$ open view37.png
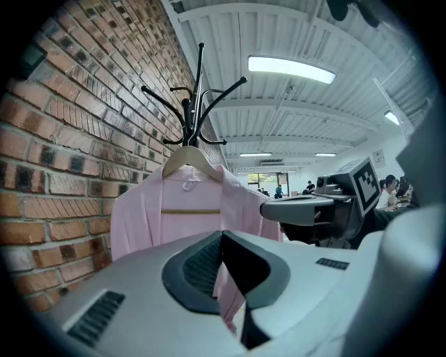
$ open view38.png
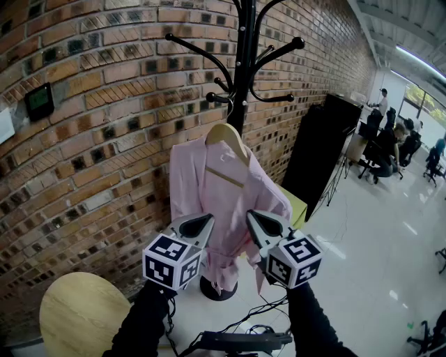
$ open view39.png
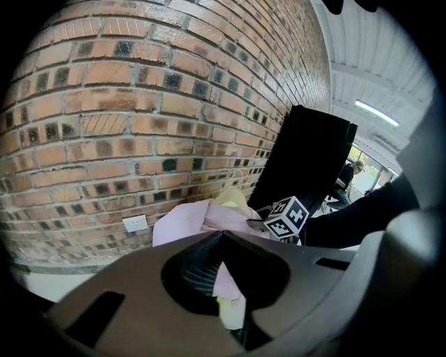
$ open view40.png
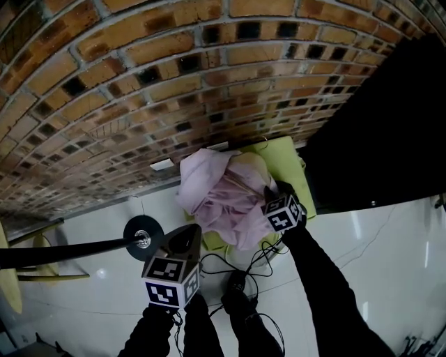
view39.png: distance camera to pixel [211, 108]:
0.27 m
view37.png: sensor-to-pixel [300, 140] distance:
3.01 m
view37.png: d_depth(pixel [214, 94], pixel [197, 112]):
1.40 m
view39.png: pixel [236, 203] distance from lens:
0.35 m
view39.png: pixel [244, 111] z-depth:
0.35 m
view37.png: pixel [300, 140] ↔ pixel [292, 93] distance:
1.94 m
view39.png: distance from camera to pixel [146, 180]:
0.26 m
